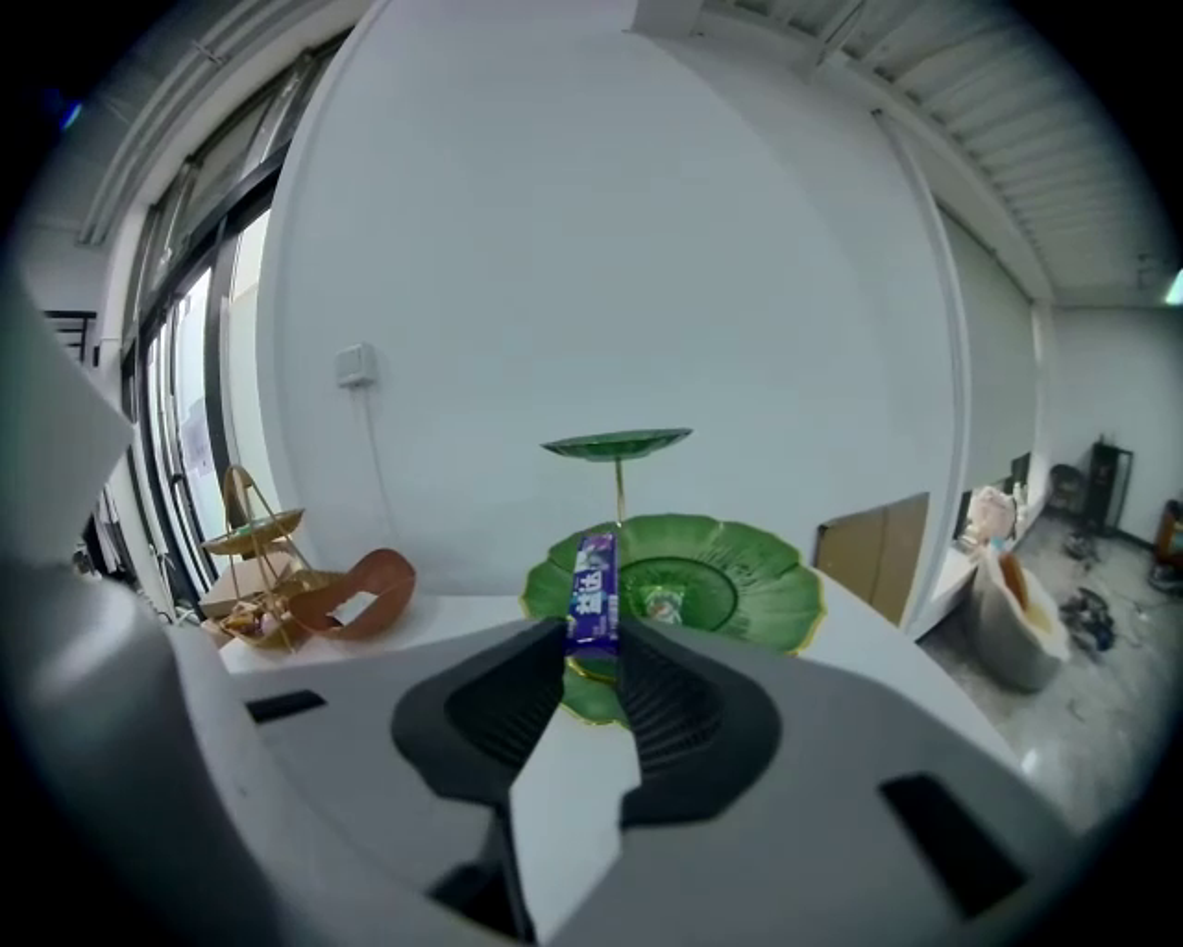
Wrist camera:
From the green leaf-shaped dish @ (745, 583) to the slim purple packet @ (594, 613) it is 13.7 cm.
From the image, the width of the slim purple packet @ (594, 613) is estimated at 2.0 cm.
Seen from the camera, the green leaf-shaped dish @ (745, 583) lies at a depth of 18.5 cm.
